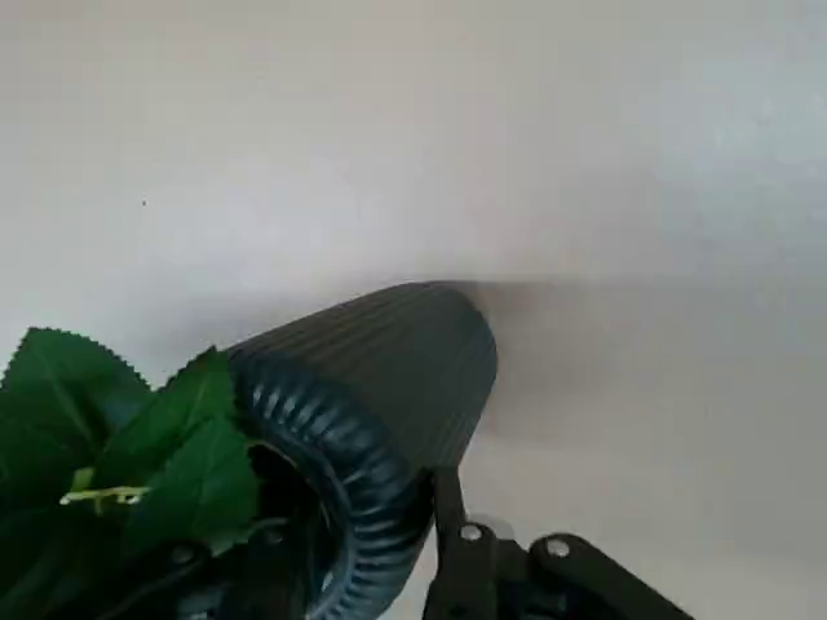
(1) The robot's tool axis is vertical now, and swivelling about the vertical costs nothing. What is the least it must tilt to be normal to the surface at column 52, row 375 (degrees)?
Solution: Approximately 54°
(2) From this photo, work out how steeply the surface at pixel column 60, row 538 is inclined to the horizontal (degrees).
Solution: Approximately 69°
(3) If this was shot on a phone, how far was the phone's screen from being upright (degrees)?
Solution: Approximately 68°
